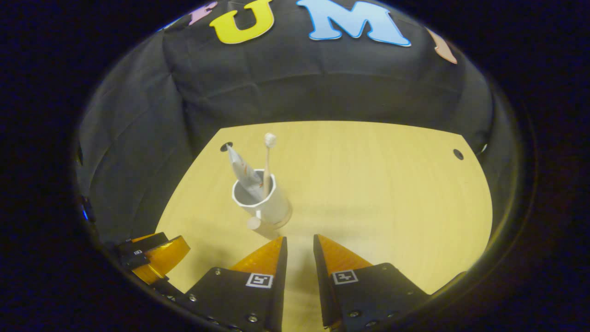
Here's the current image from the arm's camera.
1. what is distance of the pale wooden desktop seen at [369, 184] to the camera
Around 12.4 in
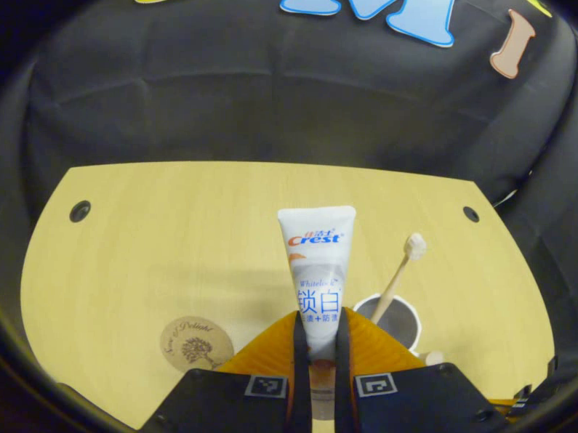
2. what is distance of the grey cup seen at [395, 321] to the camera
Around 8.1 in
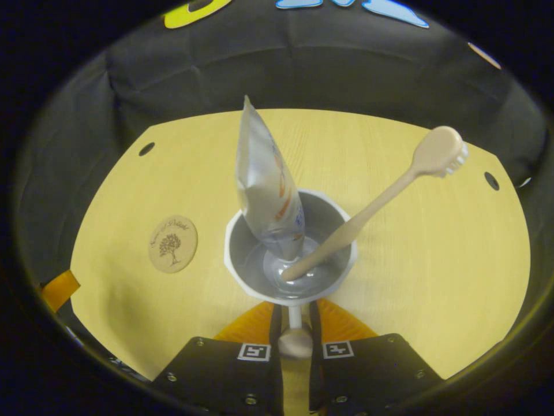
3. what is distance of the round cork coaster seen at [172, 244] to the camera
Around 9.6 in
